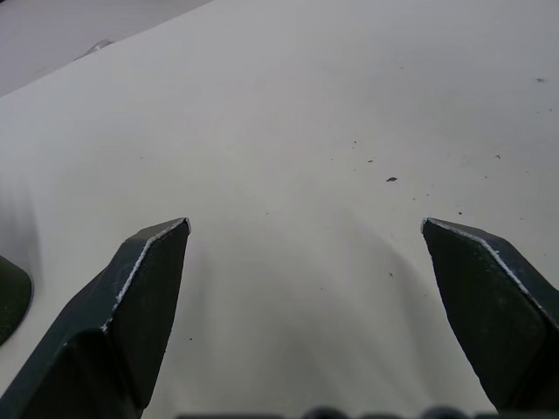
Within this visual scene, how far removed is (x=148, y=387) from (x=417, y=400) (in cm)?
7.8

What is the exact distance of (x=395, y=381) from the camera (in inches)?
4.16

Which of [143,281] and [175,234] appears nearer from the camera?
[143,281]

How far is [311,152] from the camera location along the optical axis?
0.182 meters

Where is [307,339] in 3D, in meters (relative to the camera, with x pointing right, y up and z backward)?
(0.009, -0.046, -0.119)

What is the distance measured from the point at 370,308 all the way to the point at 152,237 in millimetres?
82

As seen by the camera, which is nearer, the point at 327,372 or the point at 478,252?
the point at 478,252

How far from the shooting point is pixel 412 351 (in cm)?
11.0

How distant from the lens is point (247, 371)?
0.113m

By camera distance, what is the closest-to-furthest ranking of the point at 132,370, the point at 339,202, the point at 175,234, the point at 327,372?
the point at 132,370, the point at 175,234, the point at 327,372, the point at 339,202

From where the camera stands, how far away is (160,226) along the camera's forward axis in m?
0.089

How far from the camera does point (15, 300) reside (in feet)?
0.495

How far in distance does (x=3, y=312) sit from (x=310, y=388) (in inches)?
5.30

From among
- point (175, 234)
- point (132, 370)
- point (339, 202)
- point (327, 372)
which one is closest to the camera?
point (132, 370)

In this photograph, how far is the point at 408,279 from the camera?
12.6 centimetres

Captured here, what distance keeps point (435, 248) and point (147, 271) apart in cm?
7.4

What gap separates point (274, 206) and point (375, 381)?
3.29 inches

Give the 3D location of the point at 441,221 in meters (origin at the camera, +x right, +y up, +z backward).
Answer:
(0.045, -0.004, -0.096)

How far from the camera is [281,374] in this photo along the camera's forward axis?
112 mm

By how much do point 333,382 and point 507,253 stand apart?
0.222 feet

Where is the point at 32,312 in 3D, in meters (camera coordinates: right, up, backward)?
(-0.111, -0.048, -0.152)

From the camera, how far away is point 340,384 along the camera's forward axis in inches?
4.27

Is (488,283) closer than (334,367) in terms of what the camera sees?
Yes
